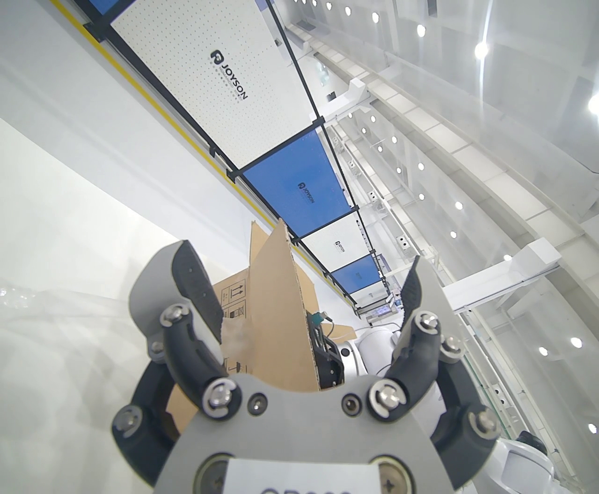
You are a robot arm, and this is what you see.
How far from the camera would you say the surface at (287, 106) is?
1. 3.3 ft
2. 6.7 ft
2
Distance from camera: which is greater, the surface at (548, 279) or the surface at (116, 193)?
1. the surface at (116, 193)
2. the surface at (548, 279)
2
Estimate the camera's range to the surface at (237, 57).
1. 3.0 ft
2. 1.6 ft
3. 5.5 ft
4. 10.2 ft
3
